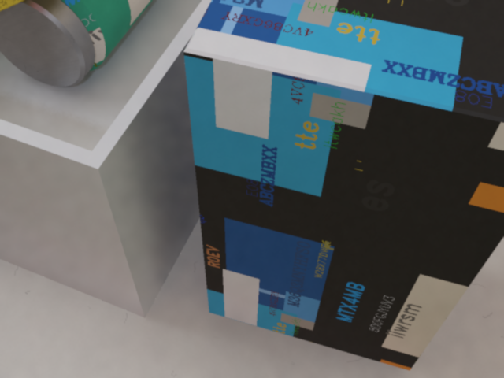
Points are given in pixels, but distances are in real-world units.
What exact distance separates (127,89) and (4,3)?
3.54 inches

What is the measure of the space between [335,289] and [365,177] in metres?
0.074

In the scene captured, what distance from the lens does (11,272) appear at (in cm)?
30.6

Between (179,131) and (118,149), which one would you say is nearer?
(118,149)

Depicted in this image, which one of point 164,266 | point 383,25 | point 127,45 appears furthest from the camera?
point 127,45

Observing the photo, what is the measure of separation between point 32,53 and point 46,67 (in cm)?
1.1

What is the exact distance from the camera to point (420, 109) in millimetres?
150

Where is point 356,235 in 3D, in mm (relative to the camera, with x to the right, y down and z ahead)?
(35, 16, 203)

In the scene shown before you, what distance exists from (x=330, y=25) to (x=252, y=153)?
1.77 inches

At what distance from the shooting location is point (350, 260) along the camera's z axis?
0.217 m

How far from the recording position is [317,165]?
7.05 inches

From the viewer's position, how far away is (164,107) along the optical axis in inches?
9.10

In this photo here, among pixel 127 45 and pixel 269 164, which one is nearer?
pixel 269 164

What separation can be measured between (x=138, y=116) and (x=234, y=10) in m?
0.061

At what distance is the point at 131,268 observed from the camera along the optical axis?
25.4cm

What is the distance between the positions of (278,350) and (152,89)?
0.140 m

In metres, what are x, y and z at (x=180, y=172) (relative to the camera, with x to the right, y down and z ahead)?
(-0.033, -0.007, 0.273)

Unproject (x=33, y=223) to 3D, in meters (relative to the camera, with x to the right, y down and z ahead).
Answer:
(-0.093, 0.015, 0.254)

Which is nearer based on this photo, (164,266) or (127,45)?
(164,266)

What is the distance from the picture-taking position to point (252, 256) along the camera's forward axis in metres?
0.236

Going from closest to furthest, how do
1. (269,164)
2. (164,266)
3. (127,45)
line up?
(269,164), (164,266), (127,45)

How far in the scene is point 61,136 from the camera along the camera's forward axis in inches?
13.96

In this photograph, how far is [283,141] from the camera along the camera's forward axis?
0.573ft
